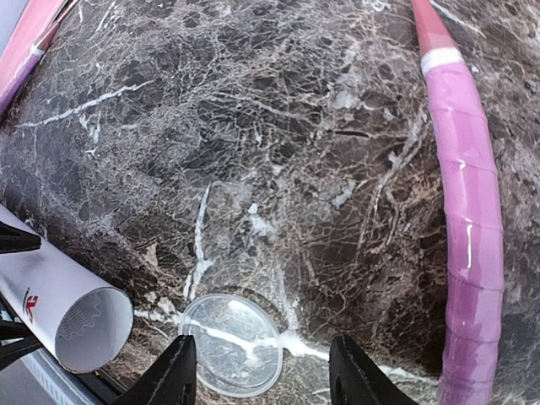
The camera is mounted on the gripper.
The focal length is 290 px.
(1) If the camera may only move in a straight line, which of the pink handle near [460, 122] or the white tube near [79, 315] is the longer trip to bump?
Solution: the white tube
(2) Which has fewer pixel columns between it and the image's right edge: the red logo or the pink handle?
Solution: the pink handle
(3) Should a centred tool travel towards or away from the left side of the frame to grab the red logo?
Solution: towards
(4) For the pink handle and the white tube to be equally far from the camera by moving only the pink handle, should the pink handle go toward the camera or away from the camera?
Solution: away from the camera
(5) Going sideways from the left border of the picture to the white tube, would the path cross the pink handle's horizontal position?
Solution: no
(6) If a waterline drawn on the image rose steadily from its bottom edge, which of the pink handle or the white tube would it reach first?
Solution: the white tube
